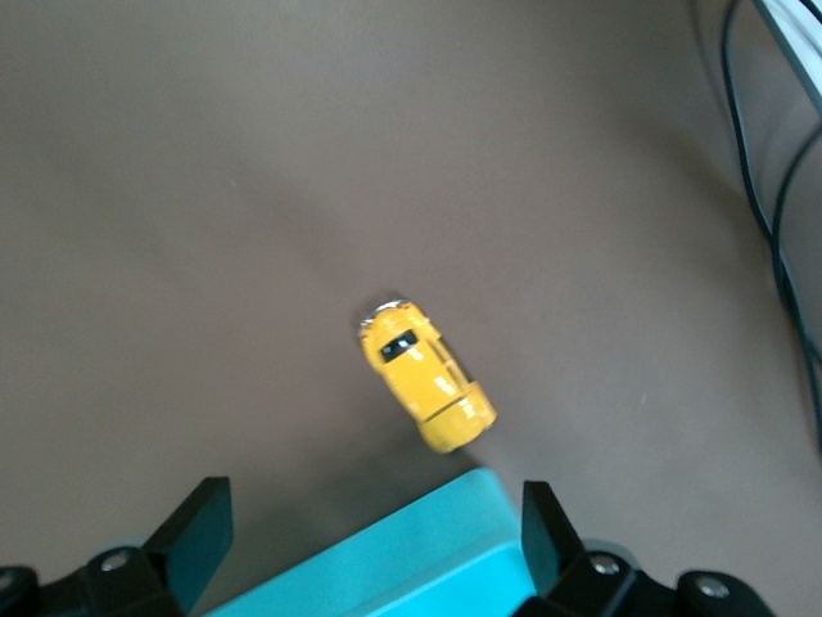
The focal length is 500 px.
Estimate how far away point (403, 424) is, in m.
0.349
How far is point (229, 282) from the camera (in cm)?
32.5
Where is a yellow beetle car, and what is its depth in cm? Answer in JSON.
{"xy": [424, 373], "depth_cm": 30.8}
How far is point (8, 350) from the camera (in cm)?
32.7
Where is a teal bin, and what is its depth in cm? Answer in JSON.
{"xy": [411, 559], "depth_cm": 28.1}
